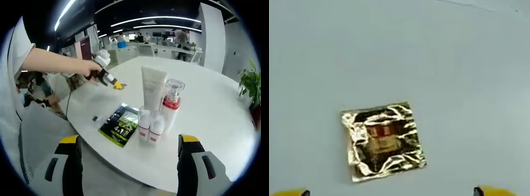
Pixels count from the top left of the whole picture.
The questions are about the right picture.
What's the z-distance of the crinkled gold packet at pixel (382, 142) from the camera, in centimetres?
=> 15.5
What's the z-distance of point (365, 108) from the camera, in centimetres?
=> 16.9
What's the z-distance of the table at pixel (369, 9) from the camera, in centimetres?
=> 24.7
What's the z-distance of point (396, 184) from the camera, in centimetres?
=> 14.0
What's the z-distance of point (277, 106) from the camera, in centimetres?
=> 15.3
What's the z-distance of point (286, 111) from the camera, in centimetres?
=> 15.3
